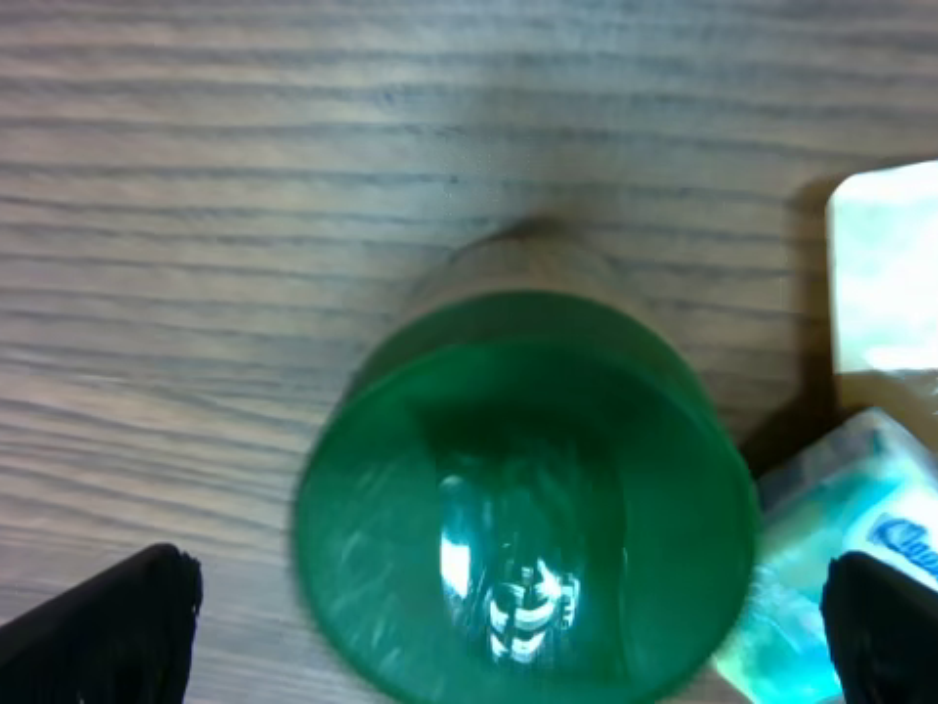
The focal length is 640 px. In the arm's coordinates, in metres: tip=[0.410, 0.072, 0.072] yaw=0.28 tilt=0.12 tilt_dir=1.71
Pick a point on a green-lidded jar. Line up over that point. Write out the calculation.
Green-lidded jar: at (526, 517)
Going straight down, the gripper lands at: (522, 582)
Error right in the image ≈ 0.000 m
Error up in the image ≈ 0.015 m
Image right, in the arm's axes = (cos(yaw), sin(yaw)) = (cos(0.28), sin(0.28)) = (0.961, 0.276)
Image up, in the arm's axes = (-sin(yaw), cos(yaw)) = (-0.276, 0.961)
Move = error right × image right + error up × image up = 0.000 × (0.961, 0.276) + 0.015 × (-0.276, 0.961) = (-0.004, 0.014) m
Target = tip + move = (0.410, 0.072) + (-0.004, 0.014) = (0.406, 0.086) m
Distance to move = √((-0.004)² + 0.014²) = 0.015 m
Lined up already (within 0.02 m)? 0.015 < 0.02, so yes
